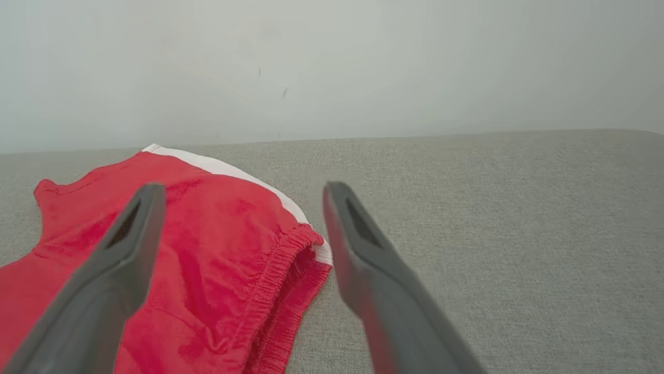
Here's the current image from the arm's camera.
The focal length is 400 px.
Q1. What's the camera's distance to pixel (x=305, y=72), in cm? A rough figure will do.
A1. about 53cm

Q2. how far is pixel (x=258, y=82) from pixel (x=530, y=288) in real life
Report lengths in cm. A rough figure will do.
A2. about 41cm

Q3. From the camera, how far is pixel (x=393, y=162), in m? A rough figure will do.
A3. about 0.39m

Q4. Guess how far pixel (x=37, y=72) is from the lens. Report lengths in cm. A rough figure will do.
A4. about 54cm

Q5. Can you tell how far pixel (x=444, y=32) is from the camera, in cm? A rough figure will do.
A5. about 50cm

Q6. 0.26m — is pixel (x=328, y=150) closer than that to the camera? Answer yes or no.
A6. no

